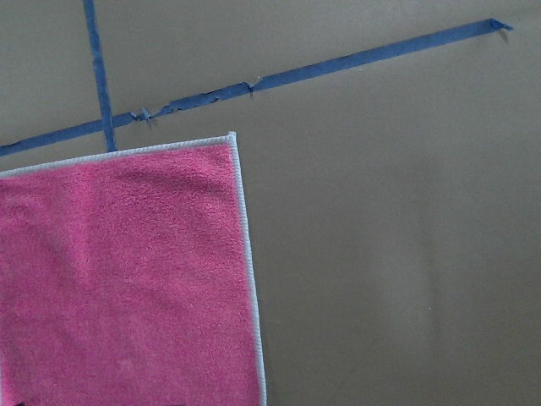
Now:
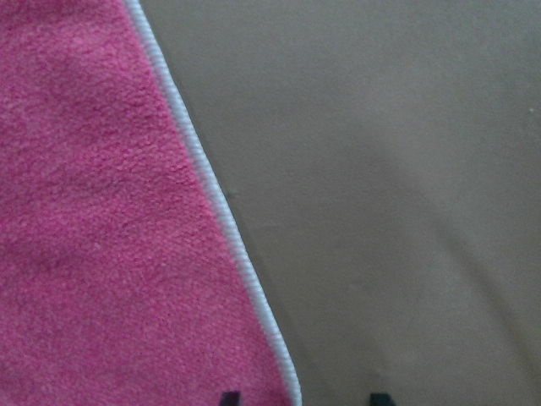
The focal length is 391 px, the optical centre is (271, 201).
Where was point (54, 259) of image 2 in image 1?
[170, 305]
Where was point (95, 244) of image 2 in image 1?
[191, 304]
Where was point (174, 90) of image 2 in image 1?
[248, 242]
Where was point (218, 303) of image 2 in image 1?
[239, 353]
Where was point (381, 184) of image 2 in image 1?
[337, 322]
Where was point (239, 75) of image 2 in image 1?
[281, 244]
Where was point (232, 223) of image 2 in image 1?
[257, 316]
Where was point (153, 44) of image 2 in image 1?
[244, 217]
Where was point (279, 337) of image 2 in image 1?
[264, 380]
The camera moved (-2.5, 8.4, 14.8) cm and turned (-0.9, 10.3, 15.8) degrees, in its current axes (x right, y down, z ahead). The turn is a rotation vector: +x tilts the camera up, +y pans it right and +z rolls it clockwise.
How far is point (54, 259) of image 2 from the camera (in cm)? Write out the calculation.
In image 1: (170, 305)
Lens distortion: small
With the camera's turn undone = (170, 305) rotated by (0.9, -10.3, -15.8) degrees = (126, 339)
Parallax in y = 339 − 259 = 80 px
Pixels from centre = 339 − 201 = 138 px
Depth = (focal length × move down − pixels from centre × move ahead) / parallax = (391 × 8.4 − 138 × 14.8) / 80 = (3284.4 − 2042.4) / 80 = 1242 / 80 = 15.5 cm
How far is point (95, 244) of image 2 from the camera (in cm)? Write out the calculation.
In image 1: (191, 304)
Lens distortion: small
With the camera's turn undone = (191, 304) rotated by (0.9, -10.3, -15.8) degrees = (148, 331)
Parallax in y = 331 − 244 = 87 px
Pixels from centre = 331 − 201 = 130 px
Depth = (focal length × move down − pixels from centre × move ahead) / parallax = (391 × 8.4 − 130 × 14.8) / 87 = (3284.4 − 1924) / 87 = 1360.4 / 87 = 15.6 cm
